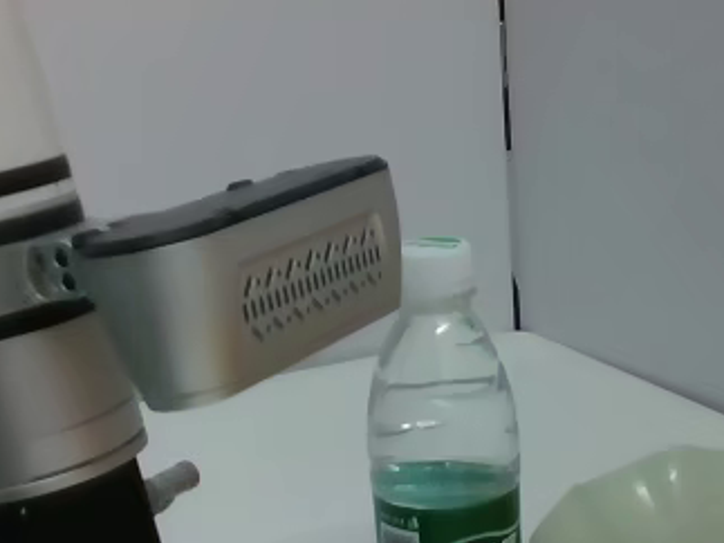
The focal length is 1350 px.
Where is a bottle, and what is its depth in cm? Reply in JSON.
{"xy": [449, 472], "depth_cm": 51.6}
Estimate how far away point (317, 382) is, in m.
0.964
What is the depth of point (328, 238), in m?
0.367
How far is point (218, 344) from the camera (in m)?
0.338
